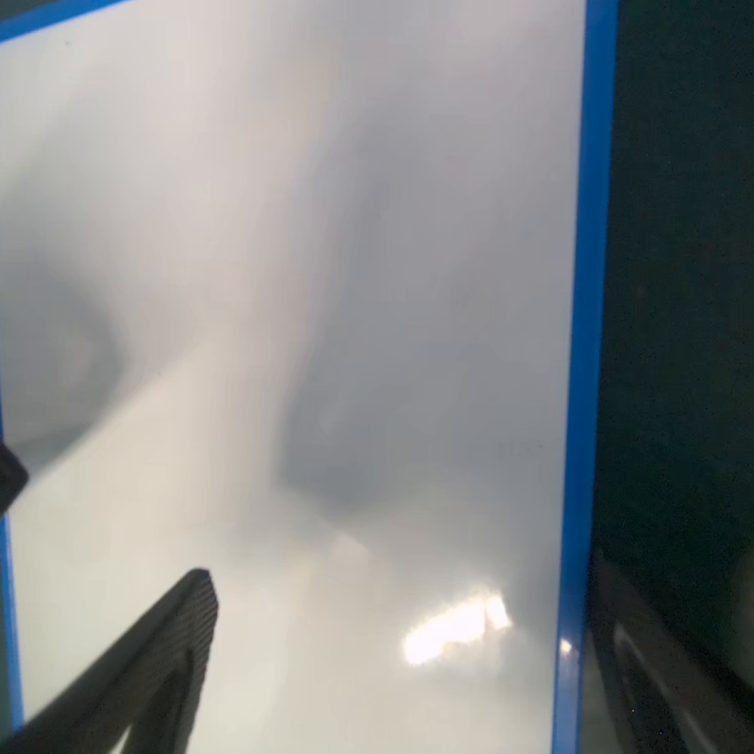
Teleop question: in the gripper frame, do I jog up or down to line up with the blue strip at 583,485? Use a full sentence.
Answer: In the gripper's frame, pointing straight at the blue strip at 583,485 requires the gripper to move up.
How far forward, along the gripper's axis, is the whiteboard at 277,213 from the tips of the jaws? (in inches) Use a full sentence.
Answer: The along-axis distance from the fingertips to the whiteboard at 277,213 works out to 2.2 in.
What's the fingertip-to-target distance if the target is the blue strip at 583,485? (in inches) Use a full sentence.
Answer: The straight-line distance between the gripper tips and the blue strip at 583,485 is 2.0 in.
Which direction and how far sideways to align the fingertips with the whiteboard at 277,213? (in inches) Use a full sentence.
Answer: Measured left/right from the fingertips, the whiteboard at 277,213 sits 1.2 in left.
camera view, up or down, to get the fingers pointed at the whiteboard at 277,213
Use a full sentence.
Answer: Per the wrist feed, pointing the jaws at the whiteboard at 277,213 needs a move up.
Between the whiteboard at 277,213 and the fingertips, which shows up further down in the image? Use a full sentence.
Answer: In the image, the fingertips appear further down.
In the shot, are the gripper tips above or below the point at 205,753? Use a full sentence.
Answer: The gripper tips appear above the point at 205,753 in the shot.
